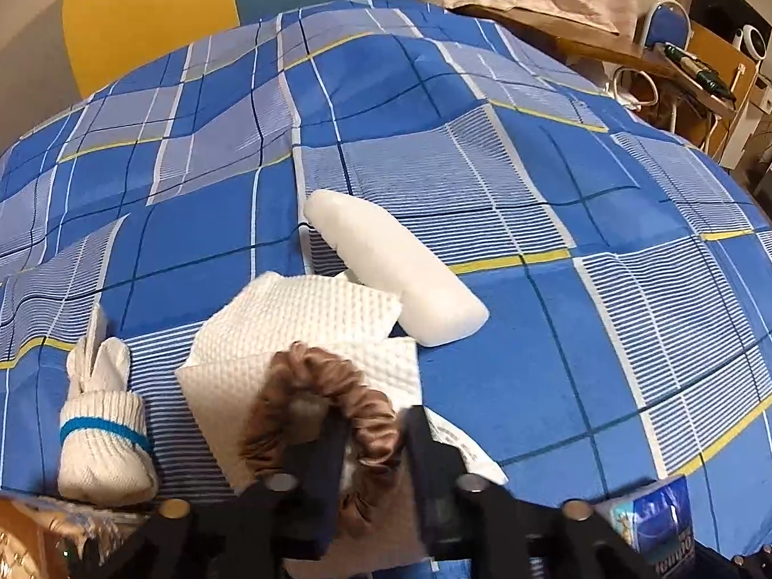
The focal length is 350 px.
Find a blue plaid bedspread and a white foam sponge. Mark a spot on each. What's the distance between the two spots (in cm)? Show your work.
Blue plaid bedspread: pixel (583, 198), depth ≈ 22.2 cm
White foam sponge: pixel (399, 271), depth ≈ 14.7 cm
Offset in the image plane ≈ 16.6 cm
Depth offset = 22.2 - 14.7 = 7.5 cm
Total distance = √(offset in the image plane² + depth offset²) = √(16.6² + 7.5²) = 18.2 cm
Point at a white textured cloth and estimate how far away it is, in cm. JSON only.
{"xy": [302, 324], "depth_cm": 14.6}
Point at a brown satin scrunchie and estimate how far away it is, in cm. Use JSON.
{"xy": [326, 380], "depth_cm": 11.6}
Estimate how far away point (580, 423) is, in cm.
15.3
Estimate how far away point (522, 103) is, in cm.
25.9
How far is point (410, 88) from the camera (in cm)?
27.6
